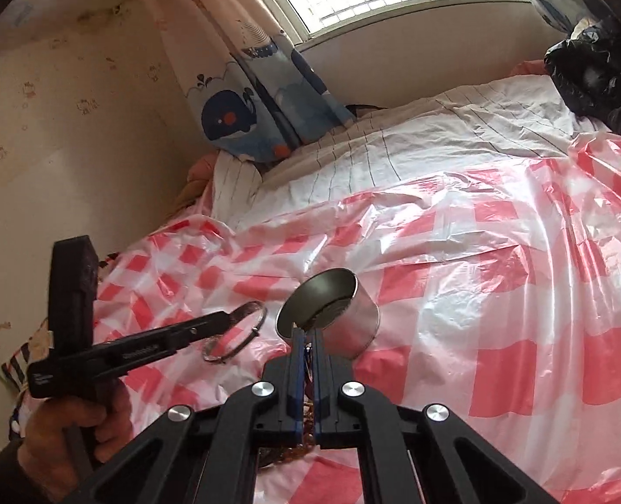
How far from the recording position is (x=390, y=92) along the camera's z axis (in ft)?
2.862

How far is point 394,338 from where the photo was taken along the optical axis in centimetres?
22.4

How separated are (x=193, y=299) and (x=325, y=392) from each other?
15.88 inches

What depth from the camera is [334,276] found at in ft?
0.983

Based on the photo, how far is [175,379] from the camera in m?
0.309

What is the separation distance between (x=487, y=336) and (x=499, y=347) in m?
0.014

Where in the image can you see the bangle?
(237, 337)

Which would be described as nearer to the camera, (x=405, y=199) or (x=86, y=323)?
(x=86, y=323)

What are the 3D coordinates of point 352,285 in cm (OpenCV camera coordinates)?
(4.5, 3.5, 27.8)

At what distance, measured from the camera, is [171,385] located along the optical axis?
0.985 feet

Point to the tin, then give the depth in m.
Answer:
(352, 323), 0.233 m

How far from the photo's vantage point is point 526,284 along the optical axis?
17.4 cm

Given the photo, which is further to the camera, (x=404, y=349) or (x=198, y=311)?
(x=198, y=311)

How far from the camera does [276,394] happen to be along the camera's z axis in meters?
0.074

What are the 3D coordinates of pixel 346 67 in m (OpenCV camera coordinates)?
(0.139, -0.721, 0.860)

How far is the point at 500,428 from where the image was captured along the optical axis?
11.0 cm

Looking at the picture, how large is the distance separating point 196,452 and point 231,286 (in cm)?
35.3

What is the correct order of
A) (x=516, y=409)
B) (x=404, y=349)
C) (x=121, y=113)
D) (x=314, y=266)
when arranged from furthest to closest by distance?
(x=121, y=113) > (x=314, y=266) > (x=404, y=349) > (x=516, y=409)

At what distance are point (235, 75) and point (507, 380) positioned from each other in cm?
106.6
